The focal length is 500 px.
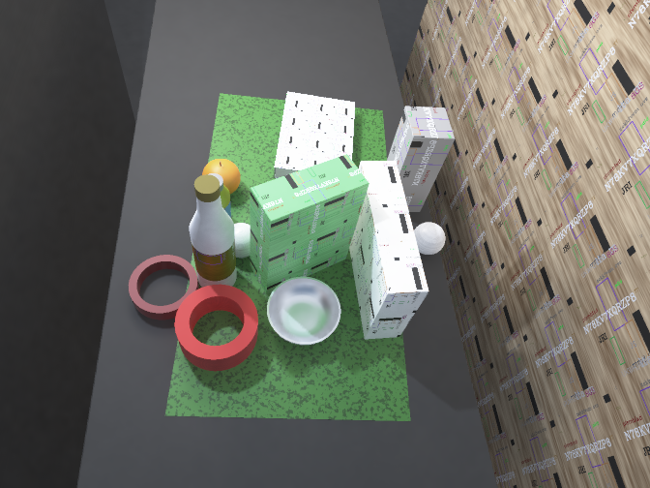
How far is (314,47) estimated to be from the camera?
114.2 centimetres

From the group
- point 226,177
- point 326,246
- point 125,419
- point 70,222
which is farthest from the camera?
point 70,222

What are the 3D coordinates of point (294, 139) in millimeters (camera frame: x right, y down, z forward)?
(-57, -196, 935)

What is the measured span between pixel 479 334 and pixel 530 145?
0.50 meters

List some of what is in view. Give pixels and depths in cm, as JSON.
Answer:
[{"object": "bowl", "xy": [304, 311], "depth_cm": 77.7}, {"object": "book", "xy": [313, 132], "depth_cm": 95.3}, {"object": "box", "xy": [386, 255], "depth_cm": 66.9}, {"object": "bottle", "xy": [212, 235], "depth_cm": 65.4}]

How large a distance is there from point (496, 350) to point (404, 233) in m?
0.63

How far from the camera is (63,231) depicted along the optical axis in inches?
47.17

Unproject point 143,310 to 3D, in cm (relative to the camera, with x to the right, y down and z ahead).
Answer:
(-26.3, 9.6, 72.7)

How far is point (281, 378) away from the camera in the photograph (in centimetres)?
72.0

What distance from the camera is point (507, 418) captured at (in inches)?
44.53

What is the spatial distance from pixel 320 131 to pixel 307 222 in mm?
344

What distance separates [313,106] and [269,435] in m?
0.62

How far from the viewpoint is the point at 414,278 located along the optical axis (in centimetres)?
65.4

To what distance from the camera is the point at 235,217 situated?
860 millimetres

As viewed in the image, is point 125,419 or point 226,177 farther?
point 226,177

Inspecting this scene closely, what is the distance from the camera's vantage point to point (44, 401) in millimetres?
1087

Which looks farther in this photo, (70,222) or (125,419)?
(70,222)

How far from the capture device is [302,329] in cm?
76.0
